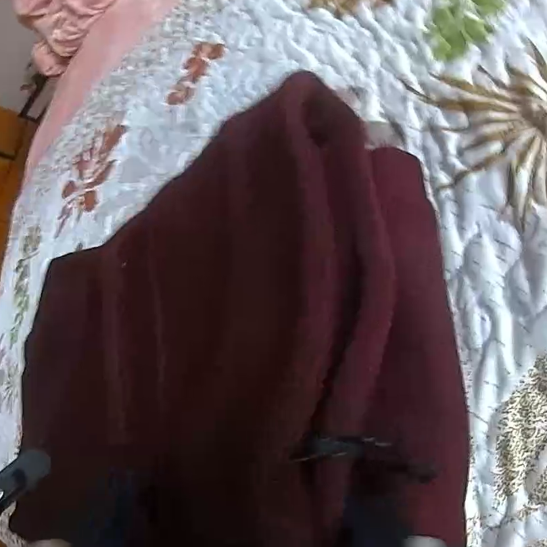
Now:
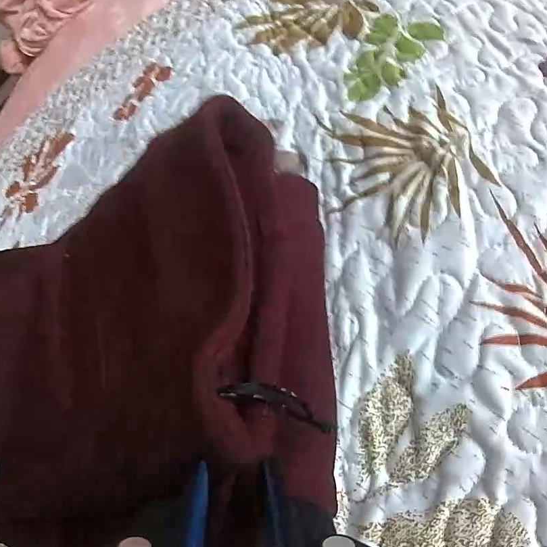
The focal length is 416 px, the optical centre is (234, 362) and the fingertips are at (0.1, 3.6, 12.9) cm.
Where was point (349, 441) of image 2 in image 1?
[485, 459]
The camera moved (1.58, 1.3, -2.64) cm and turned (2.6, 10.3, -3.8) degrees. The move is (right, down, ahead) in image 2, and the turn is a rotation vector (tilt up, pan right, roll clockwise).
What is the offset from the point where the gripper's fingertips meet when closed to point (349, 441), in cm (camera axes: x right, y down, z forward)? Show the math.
In image 1: (485, 459)
Lens distortion: too large to triangulate
Depth by eye ≈ 15.9 cm
Right of the camera ≈ 4.6 cm
Down from the camera ≈ 3.1 cm
From the fingertips = (right, down, depth) - fingertips = (4.6, 3.1, 15.9) - (0.1, 3.6, 12.9) = (4.5, -0.5, 3.0) cm
Between the fingers? no
